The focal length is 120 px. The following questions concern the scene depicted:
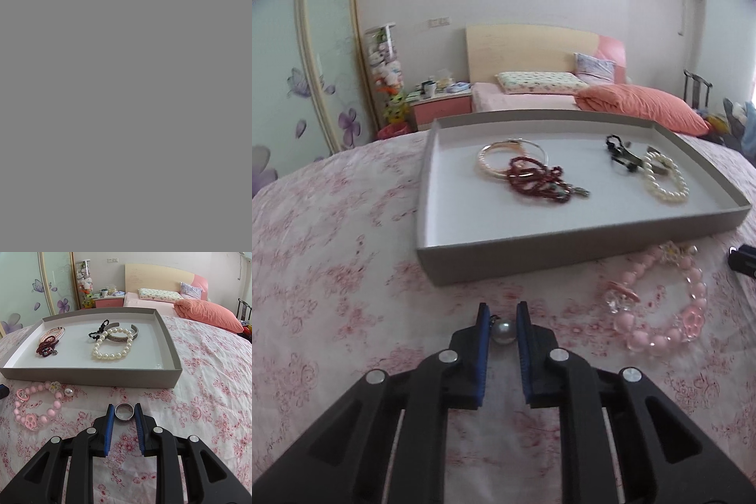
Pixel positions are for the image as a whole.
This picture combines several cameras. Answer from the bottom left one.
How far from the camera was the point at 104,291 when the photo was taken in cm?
151.4

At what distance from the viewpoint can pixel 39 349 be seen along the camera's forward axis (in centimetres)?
19.5

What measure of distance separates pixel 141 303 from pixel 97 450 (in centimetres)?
152.0

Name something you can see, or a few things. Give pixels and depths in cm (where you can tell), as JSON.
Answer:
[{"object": "grey tray", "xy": [90, 376], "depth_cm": 13.1}, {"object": "metal ring", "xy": [124, 411]}, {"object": "bedspread", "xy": [212, 388], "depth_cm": 14.4}]

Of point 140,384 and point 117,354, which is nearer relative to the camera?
point 140,384

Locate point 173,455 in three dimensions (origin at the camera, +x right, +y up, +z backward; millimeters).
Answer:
(27, -43, -53)

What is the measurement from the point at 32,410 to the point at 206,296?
99.85 inches

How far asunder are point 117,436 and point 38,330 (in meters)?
0.343

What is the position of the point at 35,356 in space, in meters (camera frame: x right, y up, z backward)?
(-0.187, 0.044, -0.195)

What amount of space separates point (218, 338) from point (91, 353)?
321 millimetres

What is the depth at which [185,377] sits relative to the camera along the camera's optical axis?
157 millimetres

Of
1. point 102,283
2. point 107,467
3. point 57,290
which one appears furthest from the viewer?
point 102,283

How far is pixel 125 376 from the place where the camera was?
128 mm

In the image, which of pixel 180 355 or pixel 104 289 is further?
pixel 104 289

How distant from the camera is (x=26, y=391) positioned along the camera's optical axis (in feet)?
0.442

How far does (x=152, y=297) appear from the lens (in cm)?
132.7

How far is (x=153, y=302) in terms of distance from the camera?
1272 mm

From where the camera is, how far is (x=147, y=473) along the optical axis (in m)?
0.085
